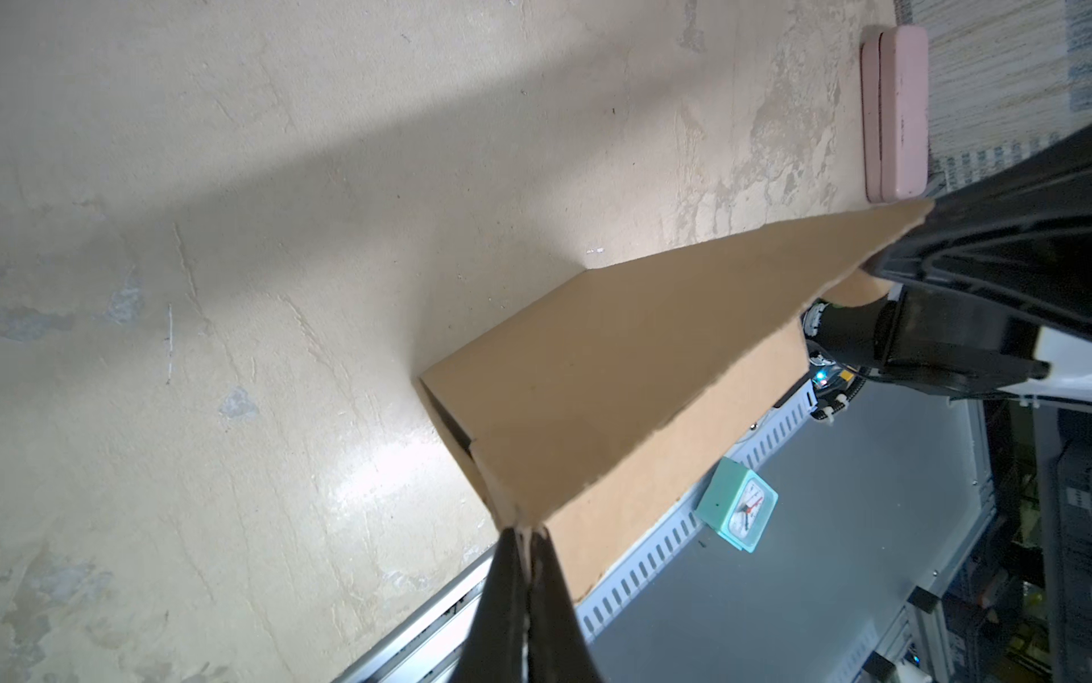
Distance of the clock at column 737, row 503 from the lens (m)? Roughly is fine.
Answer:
0.35 meters from the camera.
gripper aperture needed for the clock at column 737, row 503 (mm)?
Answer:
Around 69 millimeters across.
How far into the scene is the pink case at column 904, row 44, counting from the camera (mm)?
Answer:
Estimated at 396 millimeters.
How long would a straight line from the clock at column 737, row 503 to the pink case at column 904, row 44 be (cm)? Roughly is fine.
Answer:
Roughly 47 centimeters.
